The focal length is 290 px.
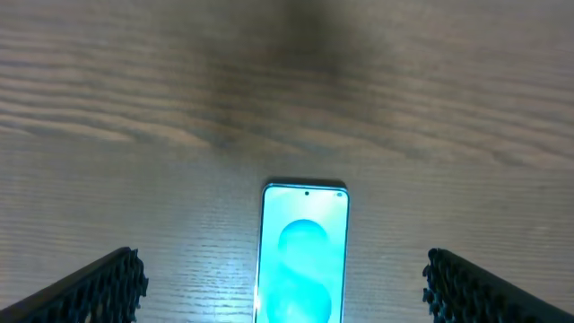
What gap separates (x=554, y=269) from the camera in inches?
9.96

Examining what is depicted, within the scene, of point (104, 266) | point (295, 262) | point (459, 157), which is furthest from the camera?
point (459, 157)

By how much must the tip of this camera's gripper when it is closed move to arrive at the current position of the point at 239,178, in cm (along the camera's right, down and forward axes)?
(-3.8, -2.1, 13.8)

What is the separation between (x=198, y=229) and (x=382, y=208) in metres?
0.150

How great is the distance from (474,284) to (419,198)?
18.2 centimetres

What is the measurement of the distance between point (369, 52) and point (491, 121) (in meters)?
0.123

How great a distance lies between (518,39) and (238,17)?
0.803 ft

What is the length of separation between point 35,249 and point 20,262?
1.4cm

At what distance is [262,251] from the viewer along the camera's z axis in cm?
22.5

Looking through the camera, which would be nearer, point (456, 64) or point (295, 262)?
point (295, 262)

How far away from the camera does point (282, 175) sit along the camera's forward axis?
0.236 metres

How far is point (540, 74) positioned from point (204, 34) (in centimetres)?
29.2

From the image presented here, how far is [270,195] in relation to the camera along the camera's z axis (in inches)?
8.93

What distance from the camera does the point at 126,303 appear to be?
0.087 m

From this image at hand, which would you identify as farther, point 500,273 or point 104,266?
point 500,273

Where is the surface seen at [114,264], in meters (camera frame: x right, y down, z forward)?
(-0.049, 0.029, 0.081)

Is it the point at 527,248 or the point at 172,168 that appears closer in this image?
the point at 172,168

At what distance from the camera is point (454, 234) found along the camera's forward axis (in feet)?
0.808

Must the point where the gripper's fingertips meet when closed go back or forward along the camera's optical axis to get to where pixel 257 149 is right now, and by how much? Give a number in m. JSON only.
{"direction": "forward", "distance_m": 0.139}

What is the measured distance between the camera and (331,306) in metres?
0.228

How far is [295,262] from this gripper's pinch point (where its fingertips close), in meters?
0.138

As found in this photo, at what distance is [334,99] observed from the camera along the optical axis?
0.788 feet

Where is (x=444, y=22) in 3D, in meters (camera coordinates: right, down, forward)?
(0.134, -0.120, 0.249)

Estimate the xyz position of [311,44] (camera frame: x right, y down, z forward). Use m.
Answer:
(0.018, -0.097, 0.240)

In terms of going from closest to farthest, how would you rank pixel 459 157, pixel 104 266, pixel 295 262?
pixel 104 266 < pixel 295 262 < pixel 459 157

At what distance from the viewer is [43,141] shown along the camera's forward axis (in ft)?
0.728

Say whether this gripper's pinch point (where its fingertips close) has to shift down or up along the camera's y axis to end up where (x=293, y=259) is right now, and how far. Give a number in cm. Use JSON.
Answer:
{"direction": "down", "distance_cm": 4.2}
